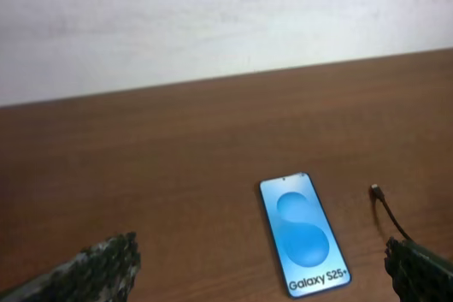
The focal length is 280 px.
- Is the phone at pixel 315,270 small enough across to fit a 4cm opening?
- no
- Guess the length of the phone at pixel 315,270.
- I make the phone at pixel 315,270 about 15.5cm.
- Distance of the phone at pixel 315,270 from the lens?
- It's roughly 31.9cm from the lens.
